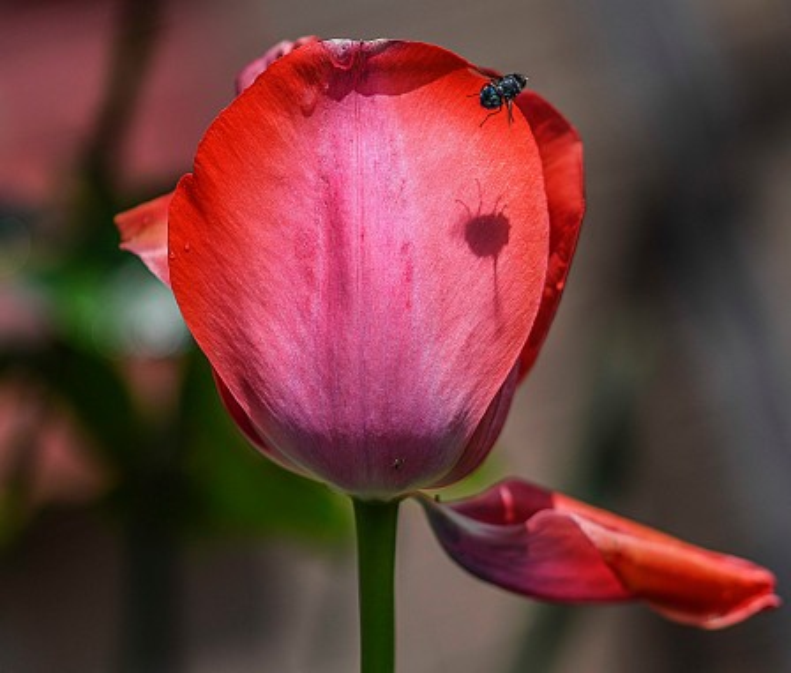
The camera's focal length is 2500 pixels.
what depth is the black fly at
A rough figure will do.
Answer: Around 32 centimeters
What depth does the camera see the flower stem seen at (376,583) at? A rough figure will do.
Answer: Around 33 centimeters
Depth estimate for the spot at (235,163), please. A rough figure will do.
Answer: Around 32 centimeters
